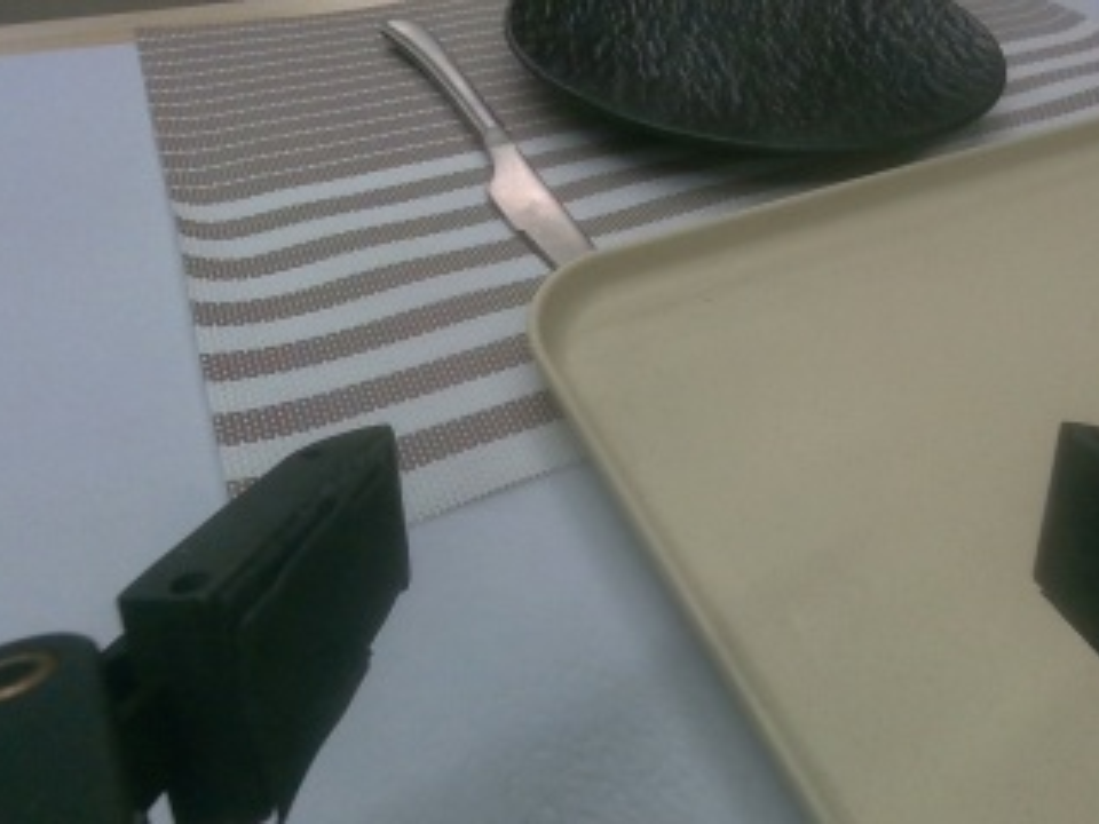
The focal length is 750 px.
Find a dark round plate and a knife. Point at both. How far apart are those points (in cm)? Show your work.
Dark round plate: pixel (788, 77), depth ≈ 31.4 cm
Knife: pixel (523, 200), depth ≈ 25.4 cm
Difference in the image plane ≈ 12.3 cm
Depth difference = 31.4 - 25.4 = 6.0 cm
Distance = √(difference in the image plane² + depth difference²) = √(12.3² + 6.0²) = 13.7 cm
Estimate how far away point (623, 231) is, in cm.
24.9
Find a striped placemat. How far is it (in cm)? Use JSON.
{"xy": [362, 272], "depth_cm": 22.6}
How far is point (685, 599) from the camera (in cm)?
15.3
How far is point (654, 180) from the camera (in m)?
0.270
